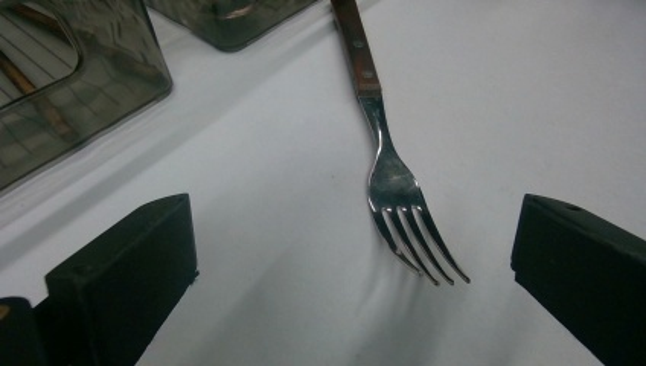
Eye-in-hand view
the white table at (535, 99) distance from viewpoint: 0.187 m
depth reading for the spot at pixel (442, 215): 0.141 m
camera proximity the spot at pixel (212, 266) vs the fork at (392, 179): the spot at pixel (212, 266)
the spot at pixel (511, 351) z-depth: 0.113 m
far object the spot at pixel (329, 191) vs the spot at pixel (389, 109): the spot at pixel (389, 109)
